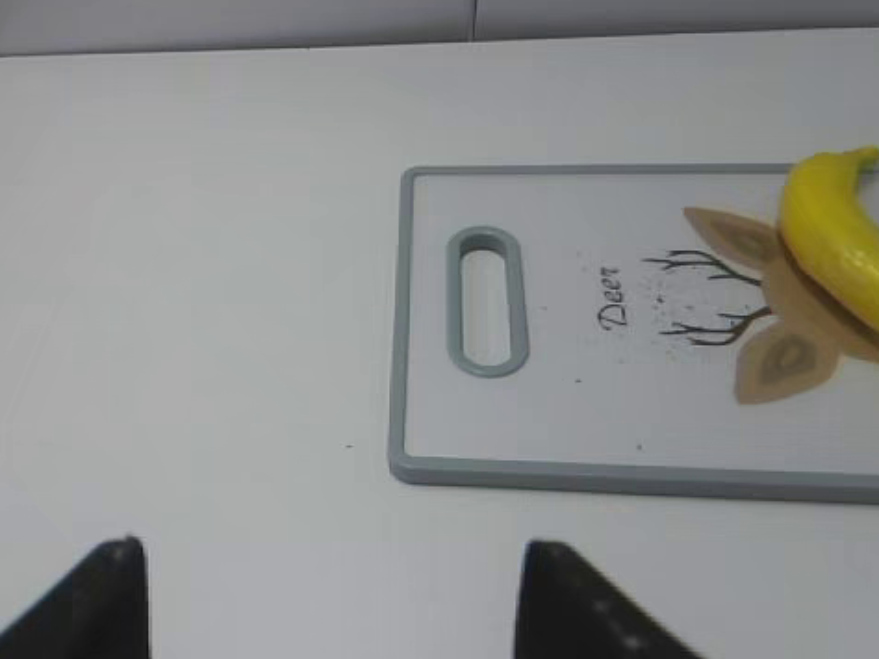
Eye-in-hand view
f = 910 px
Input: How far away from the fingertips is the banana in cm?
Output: Looks like 42.2 cm.
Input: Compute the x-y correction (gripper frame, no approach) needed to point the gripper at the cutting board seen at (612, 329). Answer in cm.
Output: Go 14.6 cm right and 7.1 cm down.
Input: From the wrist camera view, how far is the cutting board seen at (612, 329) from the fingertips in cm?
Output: The cutting board is 37.4 cm away.
